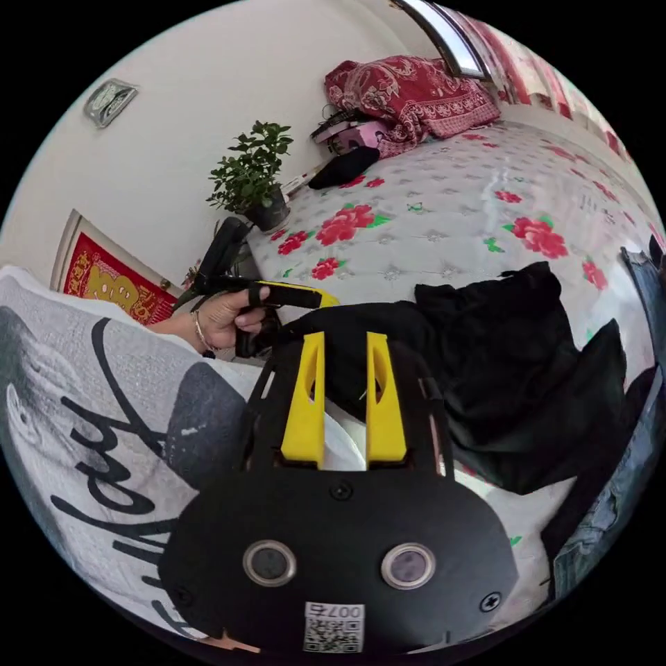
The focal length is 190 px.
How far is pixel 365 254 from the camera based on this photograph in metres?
0.464

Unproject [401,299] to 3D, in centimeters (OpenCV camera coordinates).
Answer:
(13.8, -7.4, 36.0)

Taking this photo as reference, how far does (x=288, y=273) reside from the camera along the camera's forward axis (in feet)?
1.913

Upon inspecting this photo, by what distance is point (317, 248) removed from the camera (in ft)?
1.902

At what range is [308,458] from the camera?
0.192 ft

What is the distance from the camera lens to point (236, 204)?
2.330ft

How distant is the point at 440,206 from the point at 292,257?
493mm

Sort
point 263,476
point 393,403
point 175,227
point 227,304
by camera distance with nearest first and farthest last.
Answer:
point 263,476 → point 393,403 → point 227,304 → point 175,227

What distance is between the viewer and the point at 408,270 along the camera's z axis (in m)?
0.381

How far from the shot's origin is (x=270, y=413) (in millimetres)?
72

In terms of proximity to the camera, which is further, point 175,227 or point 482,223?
point 175,227

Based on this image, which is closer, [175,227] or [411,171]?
[411,171]

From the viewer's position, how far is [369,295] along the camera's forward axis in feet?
1.313

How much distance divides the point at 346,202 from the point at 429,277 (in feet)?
1.736

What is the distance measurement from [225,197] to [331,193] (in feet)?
1.661

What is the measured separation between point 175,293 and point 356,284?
52.45 inches

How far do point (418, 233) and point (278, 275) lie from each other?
438 millimetres

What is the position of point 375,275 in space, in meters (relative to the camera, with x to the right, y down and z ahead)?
(0.102, -0.139, 0.417)

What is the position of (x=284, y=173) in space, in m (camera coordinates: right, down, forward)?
(-0.306, -1.078, 0.992)

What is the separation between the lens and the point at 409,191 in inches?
20.14

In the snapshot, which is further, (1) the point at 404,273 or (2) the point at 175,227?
(2) the point at 175,227

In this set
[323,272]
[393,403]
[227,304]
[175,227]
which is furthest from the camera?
[175,227]

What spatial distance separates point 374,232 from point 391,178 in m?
0.386
